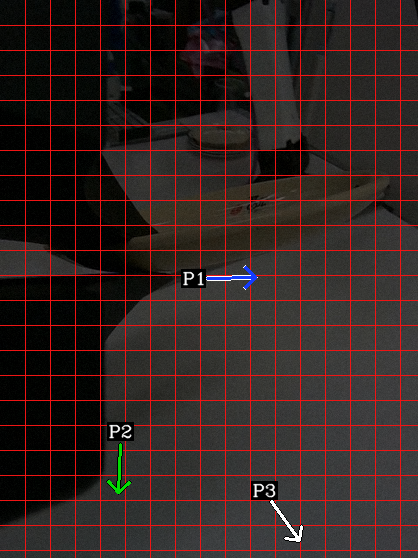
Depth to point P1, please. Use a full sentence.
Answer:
As far as I can tell, point P1 is 54.0 centimeters from the camera.
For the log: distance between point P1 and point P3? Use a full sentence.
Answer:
The distance from point P1 to point P3 is 33.6 centimeters.
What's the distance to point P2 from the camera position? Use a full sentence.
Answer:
Seen from the camera, point P2 lies at a depth of 31.7 centimeters.
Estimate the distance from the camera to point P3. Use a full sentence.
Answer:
Seen from the camera, point P3 lies at a depth of 29.7 centimeters.
